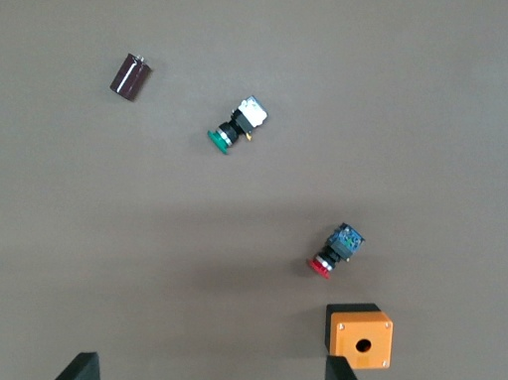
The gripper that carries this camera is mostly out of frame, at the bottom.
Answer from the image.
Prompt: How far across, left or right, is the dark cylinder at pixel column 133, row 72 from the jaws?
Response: Lining my fingers up with the dark cylinder at pixel column 133, row 72 takes a sideways move of 0.122m left.

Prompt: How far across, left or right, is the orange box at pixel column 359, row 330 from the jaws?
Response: Lining my fingers up with the orange box at pixel column 359, row 330 takes a sideways move of 0.177m right.

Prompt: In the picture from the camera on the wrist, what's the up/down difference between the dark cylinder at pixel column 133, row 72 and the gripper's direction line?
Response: Relative to where the jaws point in the wrist view, the dark cylinder at pixel column 133, row 72 is 0.213m up.

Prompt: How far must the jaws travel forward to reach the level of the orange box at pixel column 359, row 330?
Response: Depth-wise, along the approach, the orange box at pixel column 359, row 330 lies in front of the fingers by 0.350m.

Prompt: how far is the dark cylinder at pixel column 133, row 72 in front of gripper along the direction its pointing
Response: Ignoring sideways offset, the dark cylinder at pixel column 133, row 72 is ahead of the fingertips along the gripper's axis by 0.351m.

